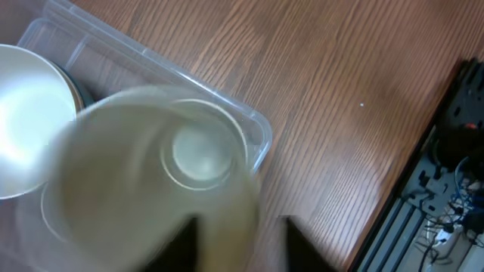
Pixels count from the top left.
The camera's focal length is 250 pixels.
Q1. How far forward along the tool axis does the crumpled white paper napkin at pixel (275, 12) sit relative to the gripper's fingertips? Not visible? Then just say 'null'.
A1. null

